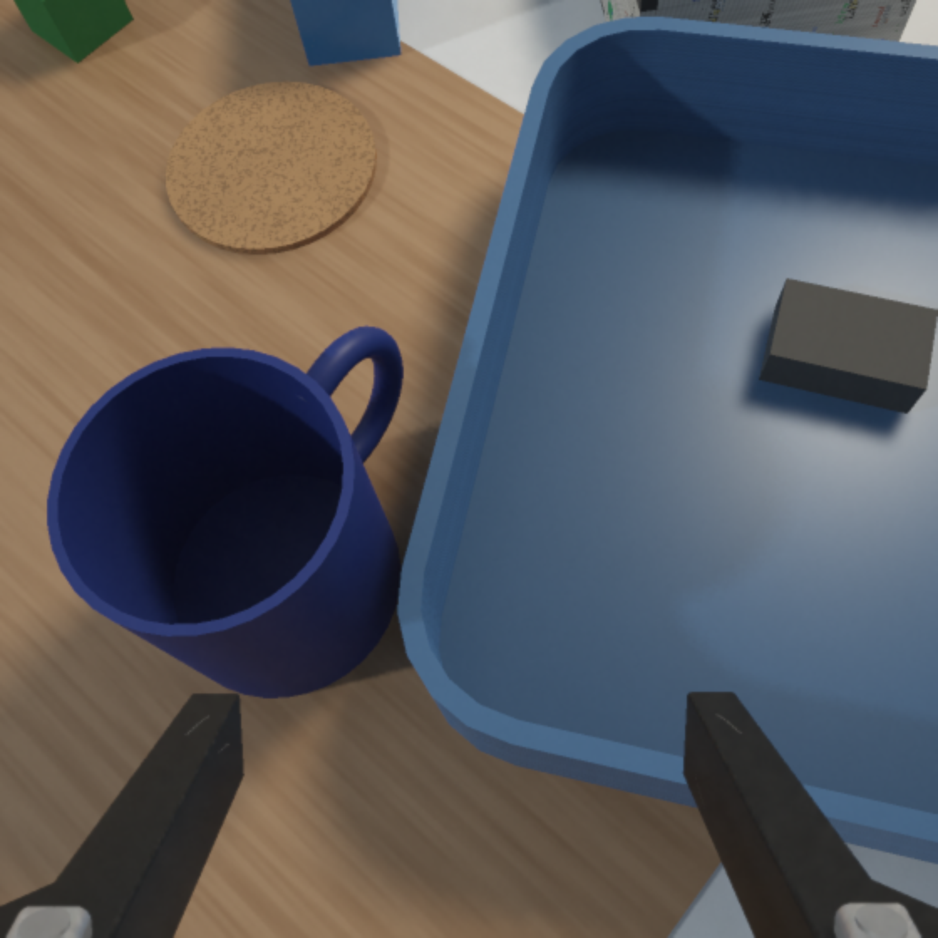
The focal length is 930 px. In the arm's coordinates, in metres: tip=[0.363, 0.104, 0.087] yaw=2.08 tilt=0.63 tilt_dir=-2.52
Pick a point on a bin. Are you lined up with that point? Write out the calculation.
Bin: pixel (665, 441)
Spot straight below the gripper: (504, 807)
Gap right in the picture ≈ 0.062 m
Gap up in the picture ≈ 0.125 m
Picture right, in the arm's axes = (cos(yaw), sin(yaw)) = (cos(2.08), sin(2.08)) = (-0.487, 0.873)
Picture up, in the arm's axes = (-sin(yaw), cos(yaw)) = (-0.873, -0.487)
Move = gap right × picture right + gap up × picture up = 0.062 × (-0.487, 0.873) + 0.125 × (-0.873, -0.487) = (-0.139, -0.007) m
Goal = tip + move = (0.363, 0.104) + (-0.139, -0.007) = (0.224, 0.097) m
Distance to move = √((-0.139)² + (-0.007)²) = 0.139 m
Lined up (within 0.02 m)? 0.139 ≥ 0.02, so no
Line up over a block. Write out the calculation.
Block: pixel (850, 345)
Spot straight below the gripper: (504, 807)
Gap right in the picture ≈ 0.126 m
Gap up in the picture ≈ 0.152 m
Picture right, in the arm's axes = (cos(yaw), sin(yaw)) = (cos(2.08), sin(2.08)) = (-0.487, 0.873)
Picture up, in the arm's axes = (-sin(yaw), cos(yaw)) = (-0.873, -0.487)
Move = gap right × picture right + gap up × picture up = 0.126 × (-0.487, 0.873) + 0.152 × (-0.873, -0.487) = (-0.194, 0.036) m
Goal = tip + move = (0.363, 0.104) + (-0.194, 0.036) = (0.169, 0.140) m
Distance to move = √((-0.194)² + 0.036²) = 0.197 m
Lined up before moving (within 0.02 m)? 0.197 ≥ 0.02, so no
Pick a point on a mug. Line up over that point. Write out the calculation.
Mug: pixel (235, 513)
Spot straight below the gripper: (504, 807)
Gap right in the picture ≈ -0.096 m
Gap up in the picture ≈ 0.102 m
Picture right, in the arm's axes = (cos(yaw), sin(yaw)) = (cos(2.08), sin(2.08)) = (-0.487, 0.873)
Picture up, in the arm's axes = (-sin(yaw), cos(yaw)) = (-0.873, -0.487)
Move = gap right × picture right + gap up × picture up = -0.096 × (-0.487, 0.873) + 0.102 × (-0.873, -0.487) = (-0.042, -0.133) m
Goal = tip + move = (0.363, 0.104) + (-0.042, -0.133) = (0.321, -0.029) m
Distance to move = √((-0.042)² + (-0.133)²) = 0.139 m
Lined up before moving (within 0.02 m)? 0.139 ≥ 0.02, so no
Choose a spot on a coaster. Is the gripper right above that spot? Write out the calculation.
Coaster: pixel (272, 168)
Spot straight below the gripper: (504, 807)
Gap right in the picture ≈ -0.096 m
Gap up in the picture ≈ 0.261 m
Picture right, in the arm's axes = (cos(yaw), sin(yaw)) = (cos(2.08), sin(2.08)) = (-0.487, 0.873)
Picture up, in the arm's axes = (-sin(yaw), cos(yaw)) = (-0.873, -0.487)
Move = gap right × picture right + gap up × picture up = -0.096 × (-0.487, 0.873) + 0.261 × (-0.873, -0.487) = (-0.181, -0.211) m
Goal = tip + move = (0.363, 0.104) + (-0.181, -0.211) = (0.182, -0.107) m
Distance to move = √((-0.181)² + (-0.211)²) = 0.278 m
Lined up (within 0.02 m)? 0.278 ≥ 0.02, so no
